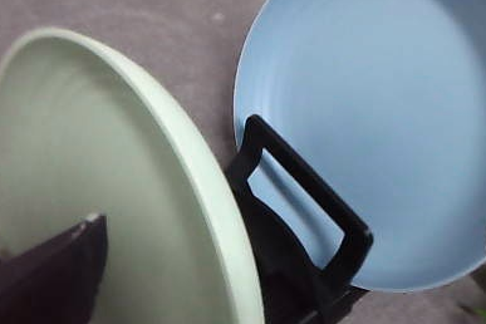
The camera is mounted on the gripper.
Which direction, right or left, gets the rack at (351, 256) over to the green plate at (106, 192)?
left

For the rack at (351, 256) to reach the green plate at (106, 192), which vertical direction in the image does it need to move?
up

